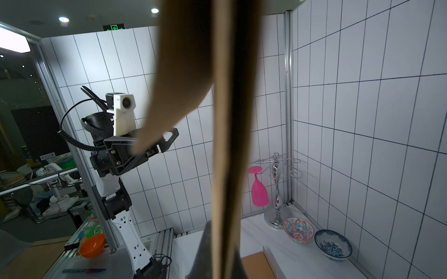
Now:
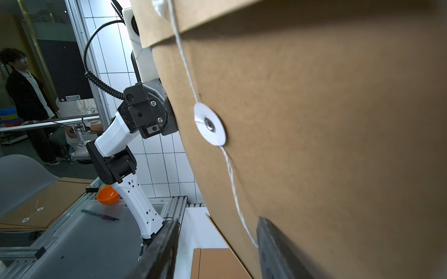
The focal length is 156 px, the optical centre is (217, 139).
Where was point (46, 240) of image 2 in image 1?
out of view
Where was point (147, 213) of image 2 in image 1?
[135, 248]
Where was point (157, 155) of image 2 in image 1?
[138, 194]
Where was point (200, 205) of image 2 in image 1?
[187, 233]
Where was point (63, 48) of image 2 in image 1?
[37, 113]
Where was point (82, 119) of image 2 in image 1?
[58, 175]
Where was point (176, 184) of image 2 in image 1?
[161, 218]
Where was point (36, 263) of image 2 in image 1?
out of view
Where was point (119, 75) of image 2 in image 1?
hidden
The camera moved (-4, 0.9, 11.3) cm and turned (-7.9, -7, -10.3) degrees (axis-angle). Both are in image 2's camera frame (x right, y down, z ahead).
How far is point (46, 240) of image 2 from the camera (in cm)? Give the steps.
In image 1: out of view, so can't triangulate
Estimated depth ≈ 64.5 cm
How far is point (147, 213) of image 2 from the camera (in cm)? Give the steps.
In image 1: (135, 248)
Lens distortion: small, but non-square pixels can throw off triangulation
Estimated depth ≈ 48.8 cm
